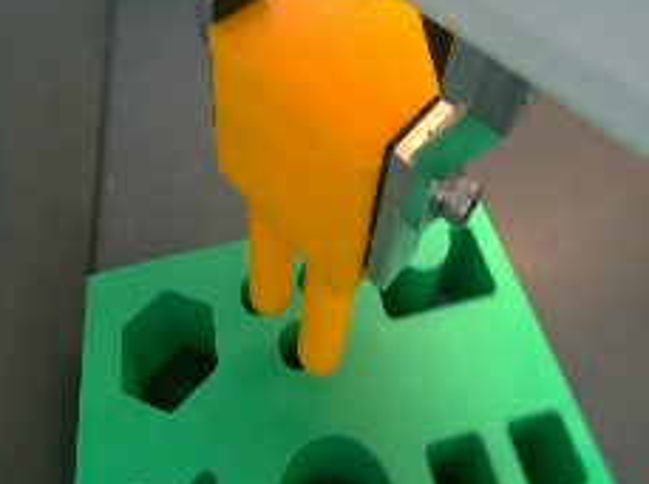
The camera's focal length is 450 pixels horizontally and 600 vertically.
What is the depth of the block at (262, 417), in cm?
21.0
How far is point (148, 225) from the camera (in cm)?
32.9
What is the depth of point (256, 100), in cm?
13.6
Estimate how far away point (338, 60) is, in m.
0.135
